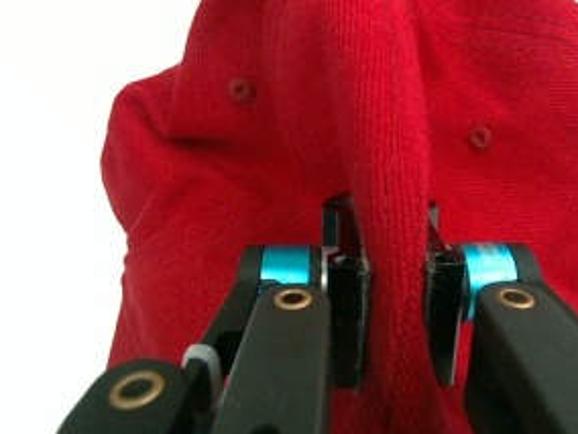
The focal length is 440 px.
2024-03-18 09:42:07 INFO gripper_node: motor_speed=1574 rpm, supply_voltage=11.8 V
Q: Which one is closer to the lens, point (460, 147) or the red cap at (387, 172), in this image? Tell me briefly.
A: Going with the red cap at (387, 172).
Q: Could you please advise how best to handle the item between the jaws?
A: Grip a fold of the fabric gently.
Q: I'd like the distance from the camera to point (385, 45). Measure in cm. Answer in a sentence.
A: That's 9.2 cm.
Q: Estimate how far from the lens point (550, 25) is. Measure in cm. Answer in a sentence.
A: That's 15.5 cm.
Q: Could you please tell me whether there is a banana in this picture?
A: No, there isn't.
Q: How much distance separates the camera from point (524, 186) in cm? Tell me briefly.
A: Around 15.5 cm.
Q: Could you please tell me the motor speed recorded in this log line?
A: 1574 rpm
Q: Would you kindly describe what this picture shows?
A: A black gripper with bright blue parts is pinching a fold of red fabric that has small stitched eyelets, against a white background.
